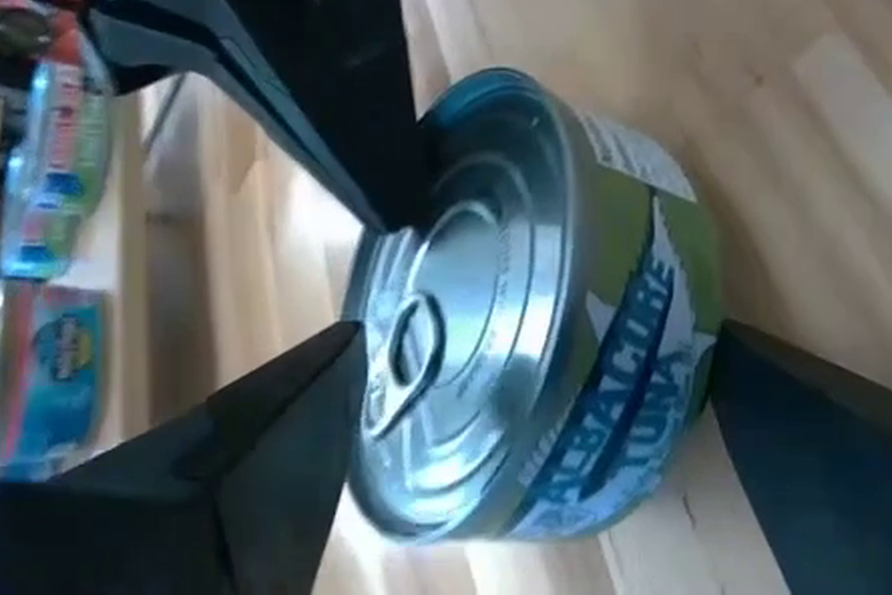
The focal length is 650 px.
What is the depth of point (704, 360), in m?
0.103
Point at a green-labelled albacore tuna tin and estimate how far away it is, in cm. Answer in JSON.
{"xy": [535, 304], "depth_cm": 9.3}
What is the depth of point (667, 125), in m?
0.130
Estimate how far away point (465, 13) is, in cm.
18.8
